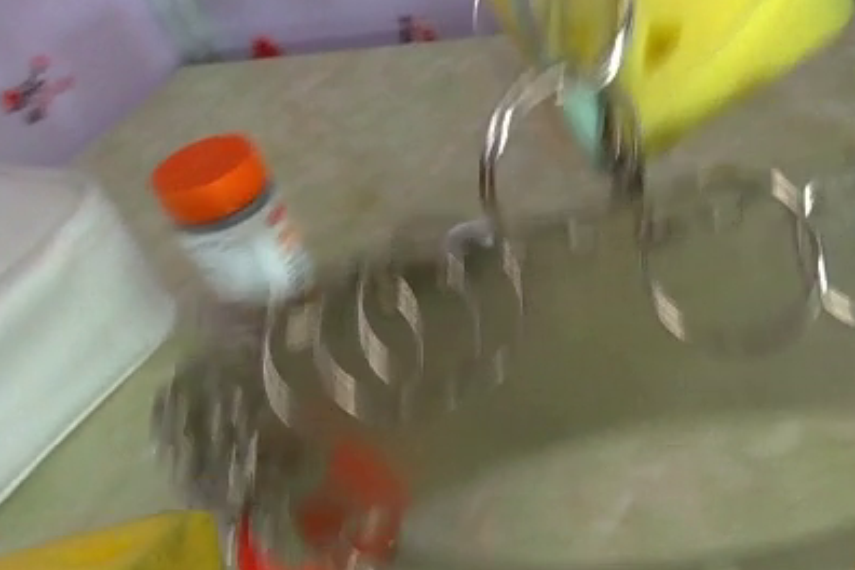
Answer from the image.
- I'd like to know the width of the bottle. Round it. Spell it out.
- Two inches
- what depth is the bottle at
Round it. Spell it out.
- Fifteen inches
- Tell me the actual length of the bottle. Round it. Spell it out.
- Three inches
